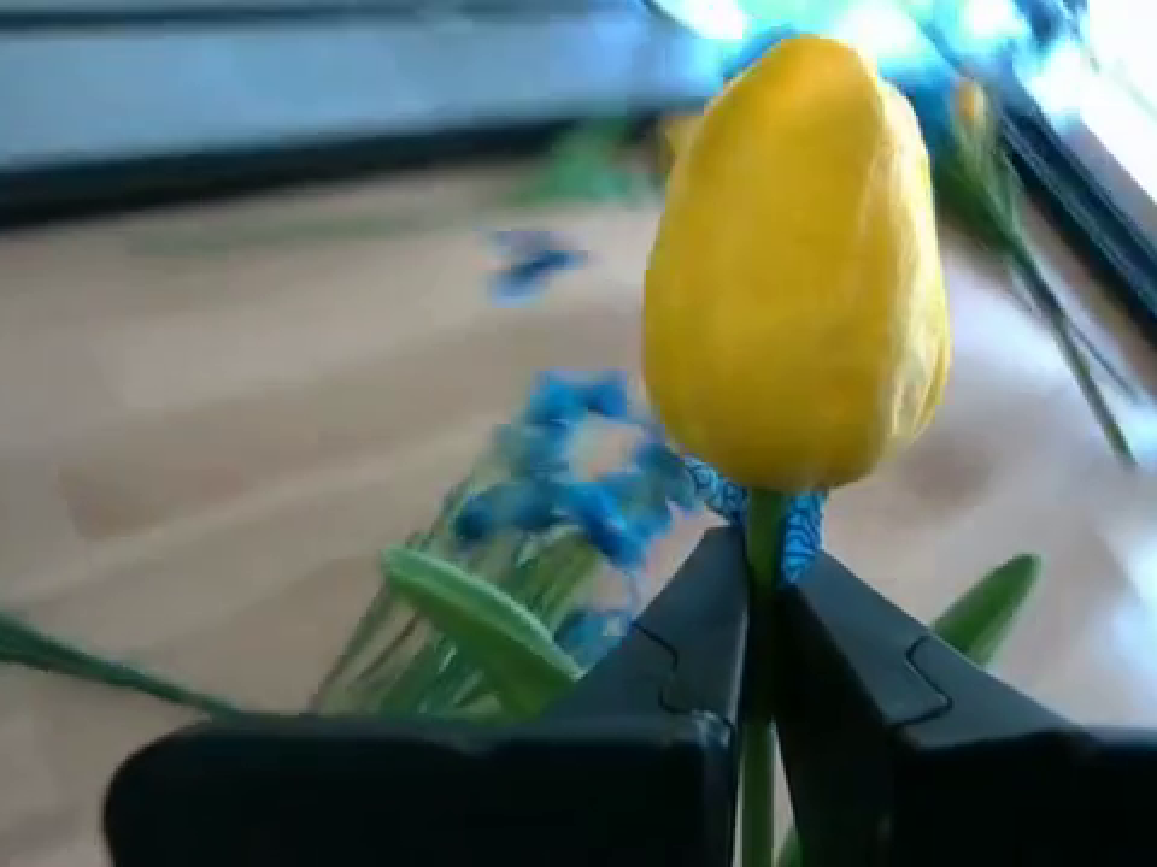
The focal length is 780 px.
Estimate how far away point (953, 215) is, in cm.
56.7
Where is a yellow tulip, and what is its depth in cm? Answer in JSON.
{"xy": [799, 251], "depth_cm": 8.0}
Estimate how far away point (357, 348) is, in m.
0.348
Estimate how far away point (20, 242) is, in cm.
31.7
